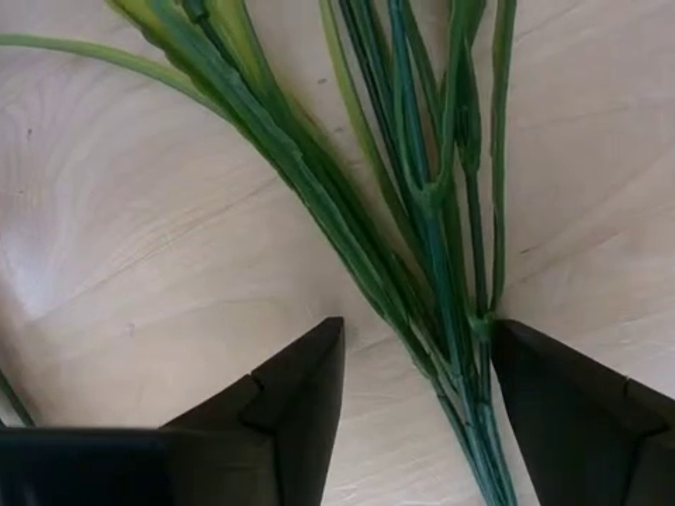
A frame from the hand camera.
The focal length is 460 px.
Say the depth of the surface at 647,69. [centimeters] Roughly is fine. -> 9 centimeters
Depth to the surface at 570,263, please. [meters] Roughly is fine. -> 0.09 meters
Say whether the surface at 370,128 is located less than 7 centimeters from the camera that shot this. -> No
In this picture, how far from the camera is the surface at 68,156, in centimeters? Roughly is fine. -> 11 centimeters
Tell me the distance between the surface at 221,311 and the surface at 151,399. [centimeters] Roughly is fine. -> 3 centimeters
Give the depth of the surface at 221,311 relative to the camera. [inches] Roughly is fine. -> 4 inches
